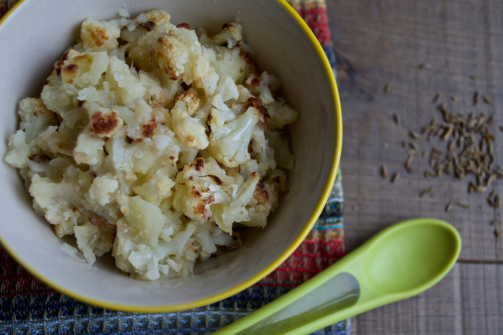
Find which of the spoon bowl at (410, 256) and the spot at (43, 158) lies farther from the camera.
The spoon bowl at (410, 256).
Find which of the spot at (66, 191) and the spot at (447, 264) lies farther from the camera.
The spot at (447, 264).
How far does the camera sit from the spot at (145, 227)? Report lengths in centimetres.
Around 16.1cm.
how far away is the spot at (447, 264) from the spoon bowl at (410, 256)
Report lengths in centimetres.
Around 1.5cm.
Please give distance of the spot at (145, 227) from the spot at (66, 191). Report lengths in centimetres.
Around 2.4cm.
